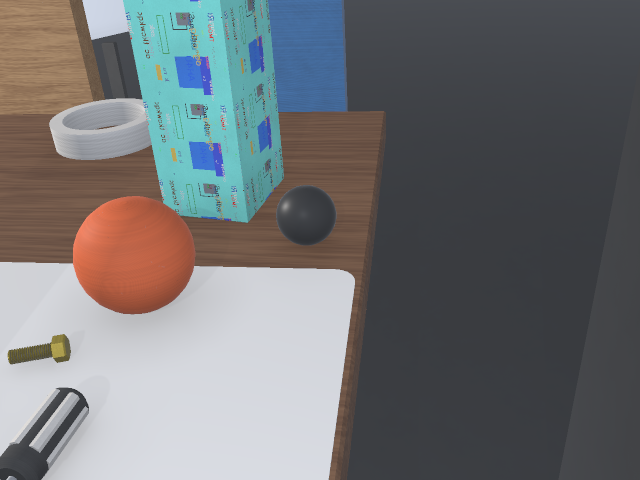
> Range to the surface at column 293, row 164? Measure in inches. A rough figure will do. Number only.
22
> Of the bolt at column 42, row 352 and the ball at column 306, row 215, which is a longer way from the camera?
ball
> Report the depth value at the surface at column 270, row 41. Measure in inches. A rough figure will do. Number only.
18
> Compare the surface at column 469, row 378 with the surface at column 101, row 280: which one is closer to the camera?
surface at column 101, row 280
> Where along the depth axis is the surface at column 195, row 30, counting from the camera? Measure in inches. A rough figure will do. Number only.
16
